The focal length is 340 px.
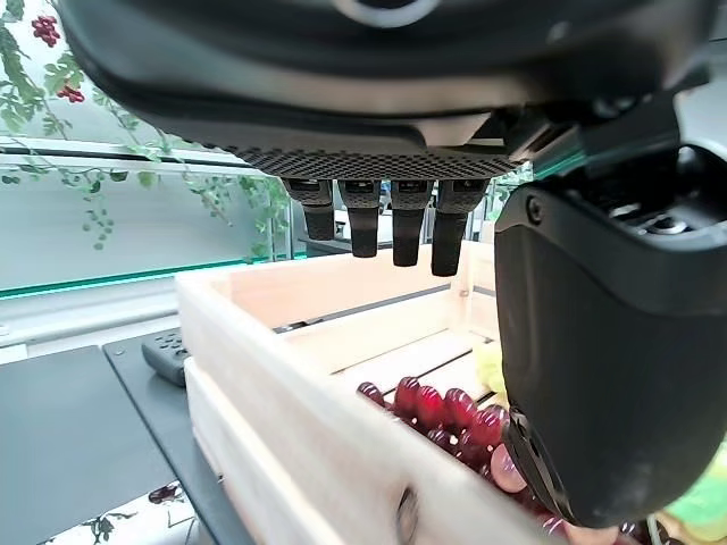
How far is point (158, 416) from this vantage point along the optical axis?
0.319 meters

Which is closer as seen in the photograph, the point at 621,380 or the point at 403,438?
the point at 621,380

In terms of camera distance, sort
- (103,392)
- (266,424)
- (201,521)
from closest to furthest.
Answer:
1. (266,424)
2. (201,521)
3. (103,392)

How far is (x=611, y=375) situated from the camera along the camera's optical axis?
0.203 ft

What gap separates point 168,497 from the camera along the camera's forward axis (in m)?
0.238

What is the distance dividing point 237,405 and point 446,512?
148 millimetres

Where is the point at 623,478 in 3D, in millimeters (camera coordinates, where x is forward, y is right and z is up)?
(67, 48, -38)

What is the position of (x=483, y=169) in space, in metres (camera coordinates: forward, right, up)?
(0.079, 0.024, 0.026)

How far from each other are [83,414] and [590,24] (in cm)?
42.1

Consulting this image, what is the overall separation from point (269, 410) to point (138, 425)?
8.65 inches

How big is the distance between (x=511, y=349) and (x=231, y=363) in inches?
6.74

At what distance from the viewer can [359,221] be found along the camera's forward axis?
0.150 m

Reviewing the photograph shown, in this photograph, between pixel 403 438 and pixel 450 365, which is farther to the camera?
pixel 450 365

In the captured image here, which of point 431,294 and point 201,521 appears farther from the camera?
point 431,294

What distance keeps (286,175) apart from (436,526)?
10.5cm

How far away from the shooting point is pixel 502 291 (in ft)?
0.284

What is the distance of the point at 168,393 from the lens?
35.5 cm

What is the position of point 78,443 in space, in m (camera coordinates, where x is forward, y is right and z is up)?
(0.273, -0.241, -0.128)

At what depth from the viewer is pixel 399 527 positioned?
0.106m

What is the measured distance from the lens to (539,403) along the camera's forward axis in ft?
0.259

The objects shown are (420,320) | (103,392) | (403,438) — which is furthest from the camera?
(420,320)

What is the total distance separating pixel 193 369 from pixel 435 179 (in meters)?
0.246

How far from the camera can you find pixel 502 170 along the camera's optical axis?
0.081 metres
